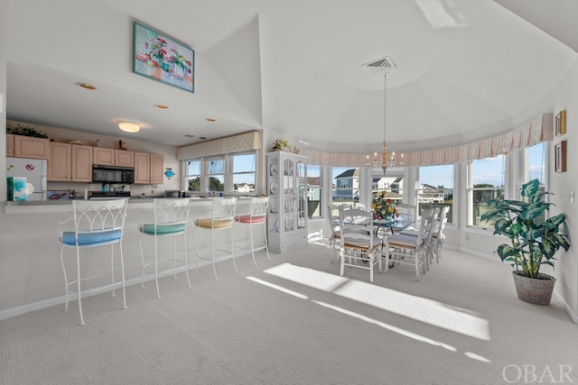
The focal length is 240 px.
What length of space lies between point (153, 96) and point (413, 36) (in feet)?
11.4

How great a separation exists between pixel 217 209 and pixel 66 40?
2631 millimetres

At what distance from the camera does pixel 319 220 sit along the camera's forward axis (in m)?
6.15

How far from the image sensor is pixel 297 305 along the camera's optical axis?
2.53 meters

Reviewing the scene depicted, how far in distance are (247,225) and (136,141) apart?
3606 millimetres

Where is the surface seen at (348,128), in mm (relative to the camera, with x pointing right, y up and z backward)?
(1411, 1529, -5762)

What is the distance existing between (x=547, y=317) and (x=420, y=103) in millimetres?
3887

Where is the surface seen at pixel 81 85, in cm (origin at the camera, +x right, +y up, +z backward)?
(-235, 122, -274)

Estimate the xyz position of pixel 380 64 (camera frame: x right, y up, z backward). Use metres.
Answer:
(1.45, 2.03, -3.83)

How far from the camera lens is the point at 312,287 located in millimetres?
3004

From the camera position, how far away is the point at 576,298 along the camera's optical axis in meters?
2.25

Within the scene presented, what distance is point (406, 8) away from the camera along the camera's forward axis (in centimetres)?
279

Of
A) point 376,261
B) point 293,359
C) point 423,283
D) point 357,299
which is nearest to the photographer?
point 293,359

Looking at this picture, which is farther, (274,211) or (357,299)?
(274,211)

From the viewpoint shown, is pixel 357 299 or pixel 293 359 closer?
pixel 293 359

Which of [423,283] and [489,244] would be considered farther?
[489,244]

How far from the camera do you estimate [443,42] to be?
325cm

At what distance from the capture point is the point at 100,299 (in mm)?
2615

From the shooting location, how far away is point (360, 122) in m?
5.57

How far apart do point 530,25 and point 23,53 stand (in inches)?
195

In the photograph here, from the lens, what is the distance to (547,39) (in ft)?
8.13

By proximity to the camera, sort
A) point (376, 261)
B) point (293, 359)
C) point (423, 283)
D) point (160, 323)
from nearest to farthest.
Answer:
point (293, 359)
point (160, 323)
point (423, 283)
point (376, 261)

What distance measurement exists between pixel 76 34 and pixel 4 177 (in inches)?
61.8
